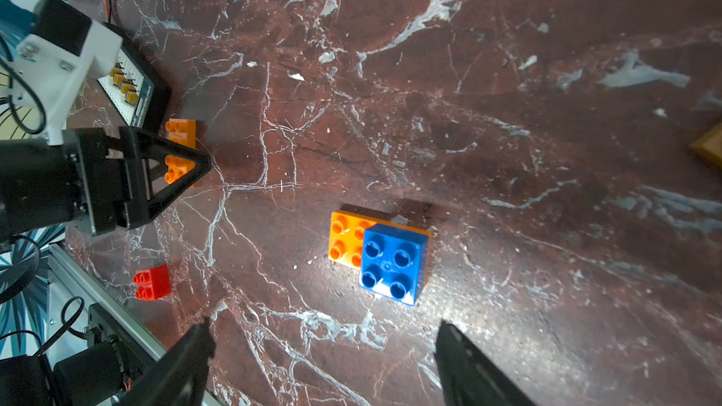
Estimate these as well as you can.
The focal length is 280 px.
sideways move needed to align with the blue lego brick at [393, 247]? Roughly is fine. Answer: 0.04m to the right
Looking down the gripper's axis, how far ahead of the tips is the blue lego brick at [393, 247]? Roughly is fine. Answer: 0.06m
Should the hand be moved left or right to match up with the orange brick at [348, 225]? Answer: right
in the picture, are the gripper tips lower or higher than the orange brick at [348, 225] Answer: lower
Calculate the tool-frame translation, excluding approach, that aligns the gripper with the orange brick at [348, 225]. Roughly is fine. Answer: 0.02m to the right / 0.02m down
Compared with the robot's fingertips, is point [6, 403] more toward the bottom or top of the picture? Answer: bottom
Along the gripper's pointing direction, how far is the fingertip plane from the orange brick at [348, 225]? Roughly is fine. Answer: 0.09m
